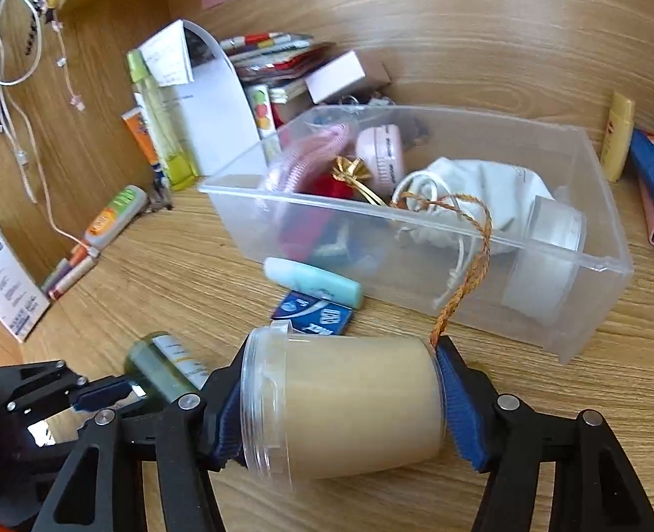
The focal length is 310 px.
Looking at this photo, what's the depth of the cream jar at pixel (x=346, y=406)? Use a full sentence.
Seen from the camera, the cream jar at pixel (x=346, y=406) lies at a depth of 8.3 centimetres.
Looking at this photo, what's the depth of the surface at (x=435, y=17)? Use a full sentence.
Seen from the camera, the surface at (x=435, y=17) lies at a depth of 24.4 centimetres.
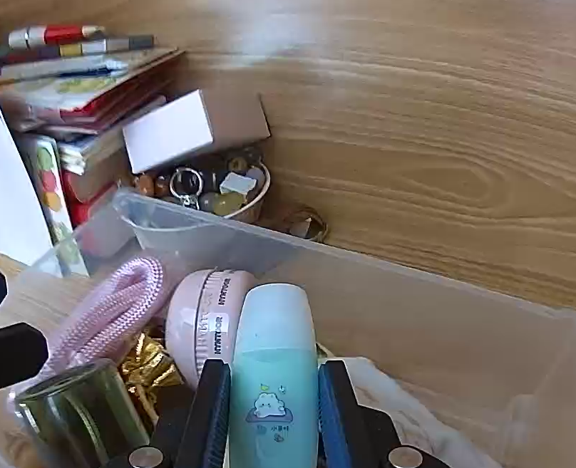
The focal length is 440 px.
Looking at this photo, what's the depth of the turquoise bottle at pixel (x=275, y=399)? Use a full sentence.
Seen from the camera, the turquoise bottle at pixel (x=275, y=399) lies at a depth of 10.9 centimetres.
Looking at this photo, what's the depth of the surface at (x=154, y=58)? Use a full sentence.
Seen from the camera, the surface at (x=154, y=58) lies at a depth of 27.9 centimetres.
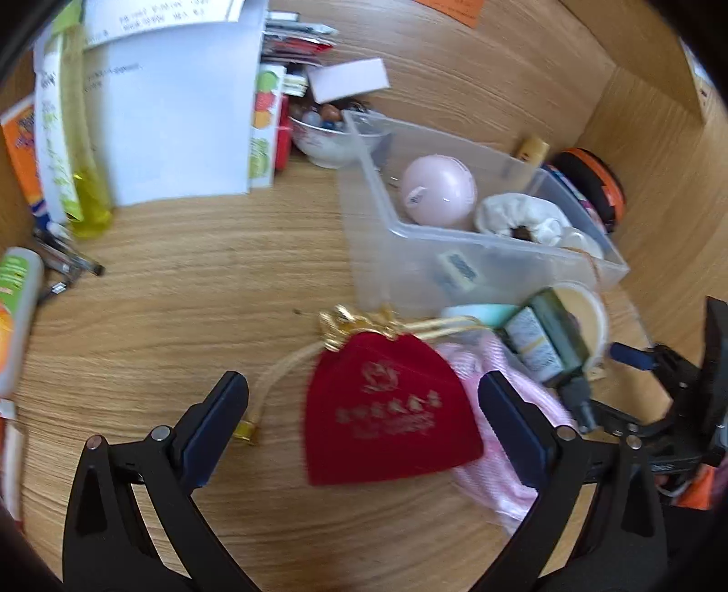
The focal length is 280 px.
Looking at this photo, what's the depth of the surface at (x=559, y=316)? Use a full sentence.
Seen from the camera, the surface at (x=559, y=316) lies at a depth of 13.7 centimetres.
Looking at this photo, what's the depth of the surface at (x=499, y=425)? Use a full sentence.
Seen from the camera, the surface at (x=499, y=425) lies at a depth of 8.4 centimetres.
